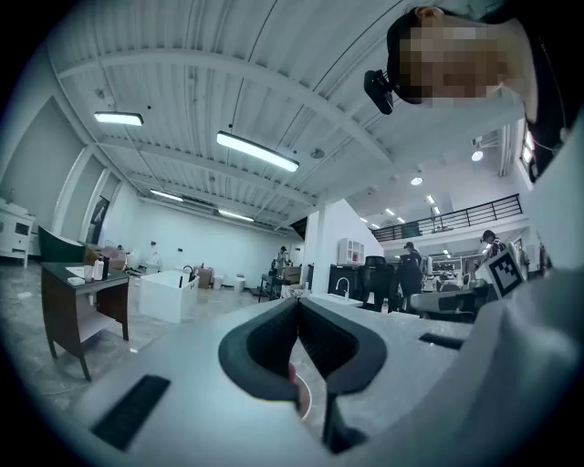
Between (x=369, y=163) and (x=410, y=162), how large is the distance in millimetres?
634

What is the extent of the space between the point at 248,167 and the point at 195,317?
279.2 centimetres

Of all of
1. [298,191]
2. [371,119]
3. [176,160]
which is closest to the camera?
[371,119]

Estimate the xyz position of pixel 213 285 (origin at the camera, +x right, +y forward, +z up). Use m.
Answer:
(-2.633, 3.951, -1.838)

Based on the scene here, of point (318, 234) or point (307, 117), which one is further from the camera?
point (318, 234)

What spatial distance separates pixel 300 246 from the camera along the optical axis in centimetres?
555.3

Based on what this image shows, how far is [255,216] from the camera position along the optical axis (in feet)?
14.491

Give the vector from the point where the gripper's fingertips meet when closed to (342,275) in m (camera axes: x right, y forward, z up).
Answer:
(0.831, 2.104, -0.735)

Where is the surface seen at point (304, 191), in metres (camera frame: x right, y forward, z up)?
(0.238, 2.971, 0.862)

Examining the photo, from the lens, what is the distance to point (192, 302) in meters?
2.142

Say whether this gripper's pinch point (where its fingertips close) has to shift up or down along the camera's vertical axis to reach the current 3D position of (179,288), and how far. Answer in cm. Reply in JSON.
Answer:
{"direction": "down", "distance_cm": 77.5}

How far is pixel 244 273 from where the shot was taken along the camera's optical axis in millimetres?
4738

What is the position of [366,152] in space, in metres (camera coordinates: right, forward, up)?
(1.037, 1.679, 1.103)

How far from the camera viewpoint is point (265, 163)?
2248 mm

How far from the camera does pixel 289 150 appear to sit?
6.264 feet

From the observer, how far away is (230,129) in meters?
1.569

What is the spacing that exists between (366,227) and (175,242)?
676.7cm

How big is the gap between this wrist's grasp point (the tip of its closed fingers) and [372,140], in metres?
1.915

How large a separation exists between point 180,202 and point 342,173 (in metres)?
4.891

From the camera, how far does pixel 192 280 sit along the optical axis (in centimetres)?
215.1

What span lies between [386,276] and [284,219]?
11.315ft

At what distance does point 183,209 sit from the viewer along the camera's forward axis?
387.2 centimetres

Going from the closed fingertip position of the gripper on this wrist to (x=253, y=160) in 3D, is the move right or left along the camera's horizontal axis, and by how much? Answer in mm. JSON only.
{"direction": "left", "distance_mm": 703}

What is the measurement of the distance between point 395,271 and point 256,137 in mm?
2641

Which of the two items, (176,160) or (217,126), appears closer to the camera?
(217,126)

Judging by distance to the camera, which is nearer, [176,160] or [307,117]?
[307,117]

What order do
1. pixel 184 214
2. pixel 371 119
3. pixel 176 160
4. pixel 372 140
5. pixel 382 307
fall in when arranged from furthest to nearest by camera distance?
1. pixel 184 214
2. pixel 176 160
3. pixel 372 140
4. pixel 371 119
5. pixel 382 307
